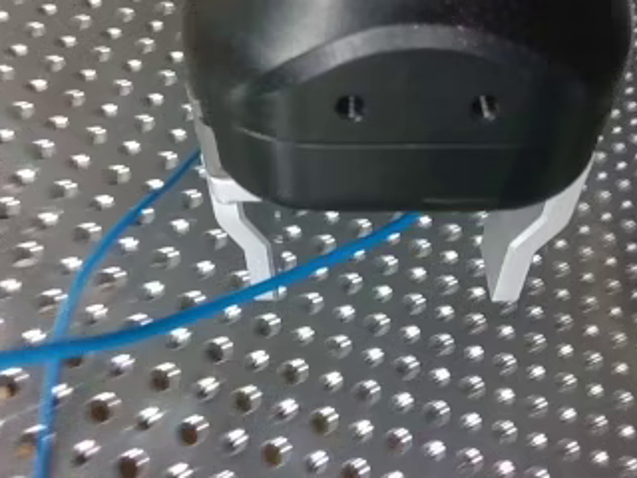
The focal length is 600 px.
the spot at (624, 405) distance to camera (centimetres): 25.0
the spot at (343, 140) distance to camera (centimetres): 8.1
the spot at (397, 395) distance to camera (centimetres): 22.0
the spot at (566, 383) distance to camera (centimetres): 24.8
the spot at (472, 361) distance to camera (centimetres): 23.9
